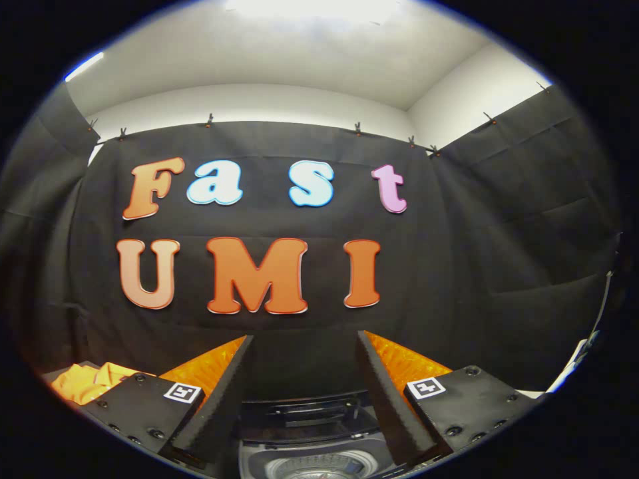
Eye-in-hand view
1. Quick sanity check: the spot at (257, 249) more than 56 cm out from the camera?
yes
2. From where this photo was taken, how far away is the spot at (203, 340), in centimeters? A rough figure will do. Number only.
64
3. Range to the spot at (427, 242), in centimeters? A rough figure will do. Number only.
102
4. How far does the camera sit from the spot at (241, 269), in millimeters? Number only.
732
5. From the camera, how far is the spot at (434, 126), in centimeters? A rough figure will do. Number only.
172
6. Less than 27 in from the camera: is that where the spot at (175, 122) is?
no
